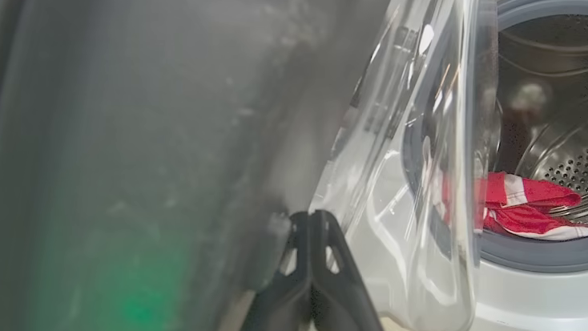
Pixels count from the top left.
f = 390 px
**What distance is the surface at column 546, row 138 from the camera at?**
70.0 cm

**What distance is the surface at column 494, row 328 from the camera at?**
48.9 cm

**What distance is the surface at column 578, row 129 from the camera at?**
65.6 cm

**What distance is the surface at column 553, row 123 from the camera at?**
69.2 cm

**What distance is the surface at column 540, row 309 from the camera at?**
46.6 cm

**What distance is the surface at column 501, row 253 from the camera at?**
48.1 cm

